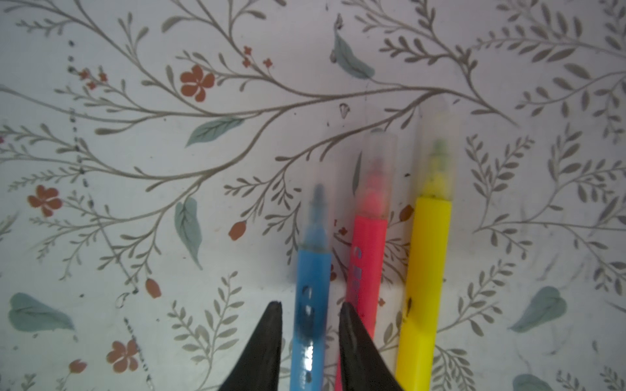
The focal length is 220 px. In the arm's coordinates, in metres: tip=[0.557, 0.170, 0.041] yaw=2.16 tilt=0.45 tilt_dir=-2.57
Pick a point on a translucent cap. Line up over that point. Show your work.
Translucent cap: pixel (377, 158)
Where the gripper would land: (308, 314)
Error right in the image ≈ 0.033 m
Error up in the image ≈ 0.064 m
Image right, in the arm's axes = (cos(yaw), sin(yaw)) = (cos(2.16), sin(2.16)) = (-0.556, 0.831)
Image up, in the arm's axes = (-sin(yaw), cos(yaw)) = (-0.831, -0.556)
Move = error right × image right + error up × image up = 0.033 × (-0.556, 0.831) + 0.064 × (-0.831, -0.556) = (-0.072, -0.008) m
Target = tip + move = (0.557, 0.170) + (-0.072, -0.008) = (0.485, 0.162) m
Length of the move = √((-0.072)² + (-0.008)²) = 0.072 m
Lined up already (within 0.02 m)? 0.072 ≥ 0.02, so no
